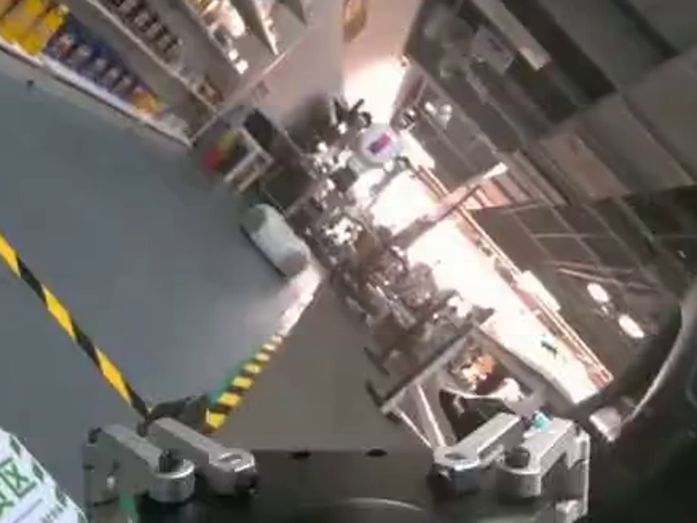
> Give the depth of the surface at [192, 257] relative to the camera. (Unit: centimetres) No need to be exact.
234 cm
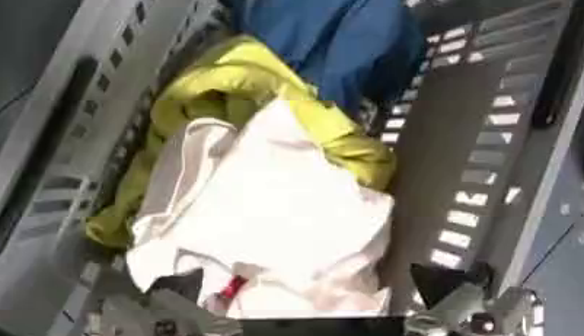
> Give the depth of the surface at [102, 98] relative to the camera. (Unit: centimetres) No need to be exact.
30 cm
